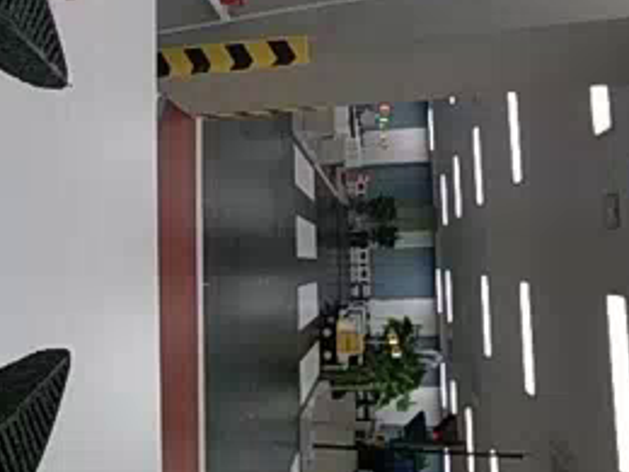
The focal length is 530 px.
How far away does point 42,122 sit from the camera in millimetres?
411

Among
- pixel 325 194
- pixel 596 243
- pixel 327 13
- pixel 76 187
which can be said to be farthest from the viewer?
pixel 325 194

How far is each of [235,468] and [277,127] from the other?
11.494 feet

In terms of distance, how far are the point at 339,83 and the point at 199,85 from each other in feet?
2.279

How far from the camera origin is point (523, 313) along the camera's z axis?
6.347m

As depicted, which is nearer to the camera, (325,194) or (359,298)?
(325,194)

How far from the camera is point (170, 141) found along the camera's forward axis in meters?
2.790

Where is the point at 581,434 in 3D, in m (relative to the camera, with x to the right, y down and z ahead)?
(2.284, 1.699, 4.728)

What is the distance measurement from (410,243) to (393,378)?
10.753 feet

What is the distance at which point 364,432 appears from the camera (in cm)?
974.2

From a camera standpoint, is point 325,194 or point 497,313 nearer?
point 497,313

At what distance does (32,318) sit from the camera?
39.4 cm

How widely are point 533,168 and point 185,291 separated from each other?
435.8 centimetres

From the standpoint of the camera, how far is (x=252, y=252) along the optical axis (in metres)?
4.442

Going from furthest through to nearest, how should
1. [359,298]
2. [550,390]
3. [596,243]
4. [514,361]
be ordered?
[359,298] > [514,361] > [550,390] > [596,243]

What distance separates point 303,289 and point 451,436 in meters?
2.491

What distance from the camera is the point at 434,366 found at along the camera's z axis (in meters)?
11.147

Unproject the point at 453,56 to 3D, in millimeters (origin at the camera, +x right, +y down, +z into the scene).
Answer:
(605, -787, 2316)

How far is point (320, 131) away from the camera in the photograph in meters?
7.022

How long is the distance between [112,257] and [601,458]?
486.2cm

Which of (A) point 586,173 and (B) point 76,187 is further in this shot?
(A) point 586,173

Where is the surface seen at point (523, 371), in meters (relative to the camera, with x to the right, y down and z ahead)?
(2.498, 1.621, 6.551)

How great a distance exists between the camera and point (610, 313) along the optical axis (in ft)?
13.025
